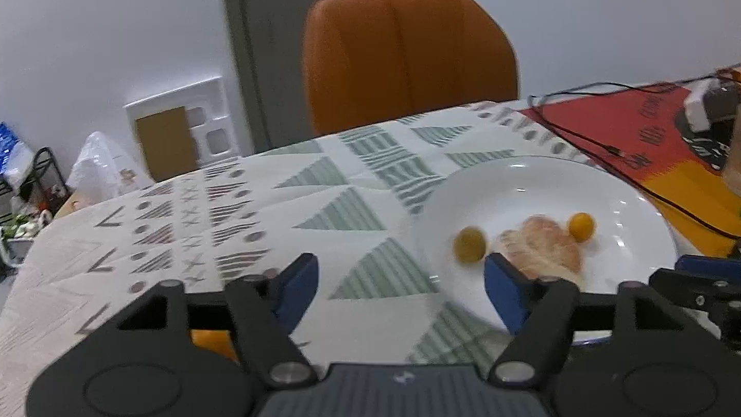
Question: Relative to the plate located at [491, 196], how far left/right, up/down and forward/back is the yellow fruit located at [468, 245], using the camera's directions?
Answer: left: 31 mm, down: 31 mm, back: 66 mm

Question: Based on the image, is the yellow fruit located at [468, 245] more than 40 mm across? Yes or no?
Answer: no

